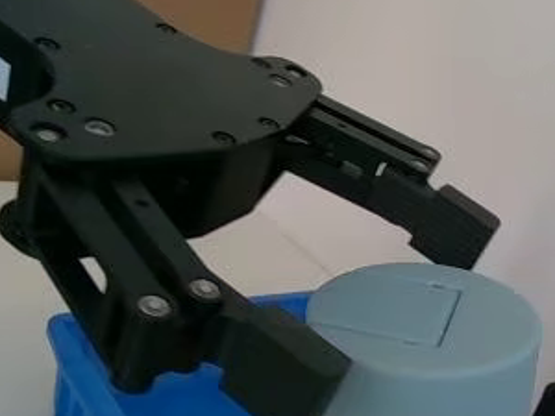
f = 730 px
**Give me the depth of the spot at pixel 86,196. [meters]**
0.141

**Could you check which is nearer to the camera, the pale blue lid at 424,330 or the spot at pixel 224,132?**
pale blue lid at 424,330

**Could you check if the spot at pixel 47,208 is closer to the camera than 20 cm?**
Yes

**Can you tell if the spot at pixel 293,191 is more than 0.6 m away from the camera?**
Yes

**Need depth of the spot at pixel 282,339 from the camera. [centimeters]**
13.7

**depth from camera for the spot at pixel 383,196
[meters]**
0.198

